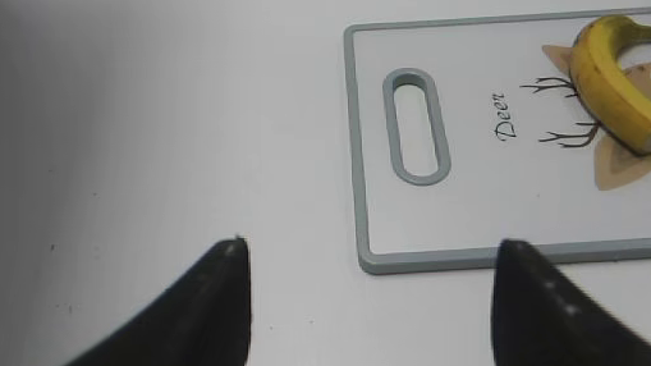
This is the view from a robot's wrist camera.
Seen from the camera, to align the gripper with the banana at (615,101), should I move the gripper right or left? right
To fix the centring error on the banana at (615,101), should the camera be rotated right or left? right
